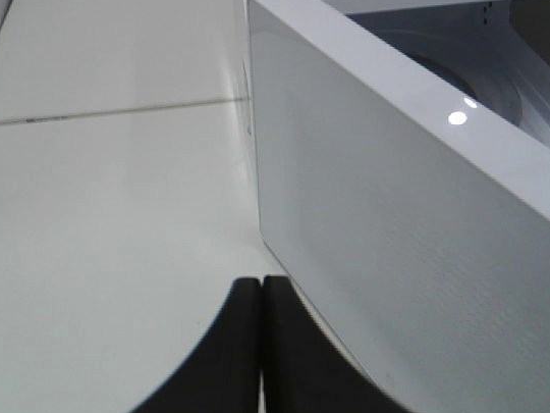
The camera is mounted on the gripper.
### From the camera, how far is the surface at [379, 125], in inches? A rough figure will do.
The camera is 10 in from the surface at [379, 125].

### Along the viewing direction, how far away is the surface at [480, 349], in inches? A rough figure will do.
It's 10 in away.

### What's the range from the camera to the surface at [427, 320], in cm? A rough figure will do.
About 29 cm from the camera.

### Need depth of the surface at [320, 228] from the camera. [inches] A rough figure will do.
The surface at [320, 228] sits about 14 in away.

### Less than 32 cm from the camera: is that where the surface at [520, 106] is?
Nope.

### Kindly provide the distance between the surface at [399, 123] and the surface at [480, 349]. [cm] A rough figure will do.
12 cm or so.

